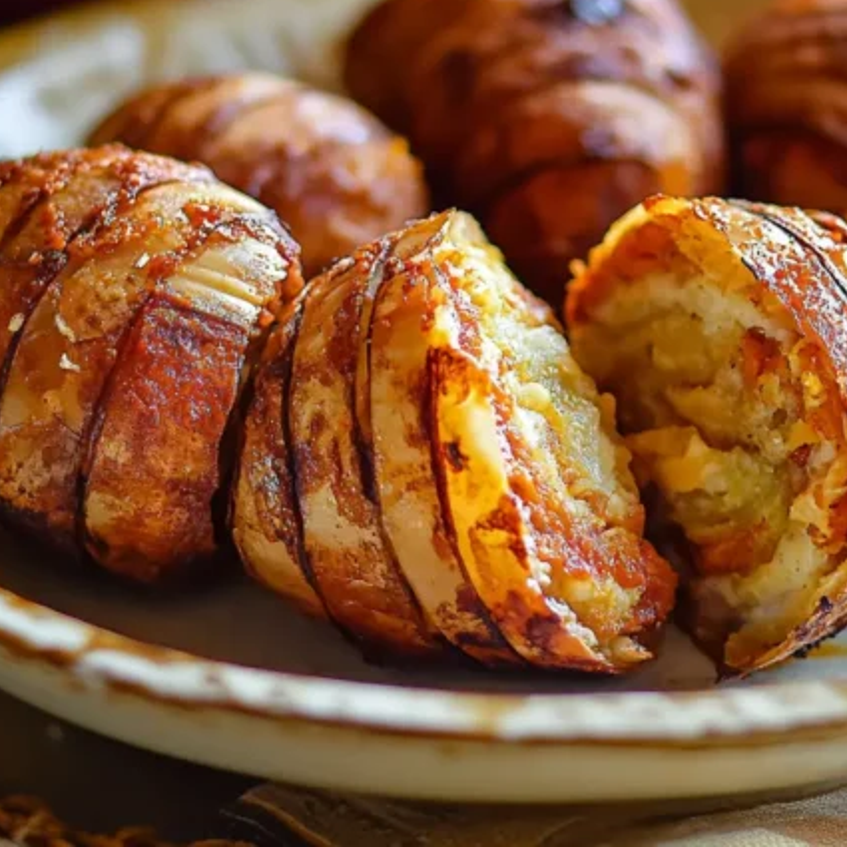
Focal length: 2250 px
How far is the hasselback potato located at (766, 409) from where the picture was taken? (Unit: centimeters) 29.1 centimetres
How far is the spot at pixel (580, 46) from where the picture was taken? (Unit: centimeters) 36.0 centimetres
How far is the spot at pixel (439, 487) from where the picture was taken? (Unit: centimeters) 27.2 centimetres
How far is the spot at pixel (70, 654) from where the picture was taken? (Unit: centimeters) 25.9 centimetres
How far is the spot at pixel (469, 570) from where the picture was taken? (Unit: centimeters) 27.4 centimetres
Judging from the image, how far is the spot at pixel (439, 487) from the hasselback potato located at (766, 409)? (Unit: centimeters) 4.6 centimetres
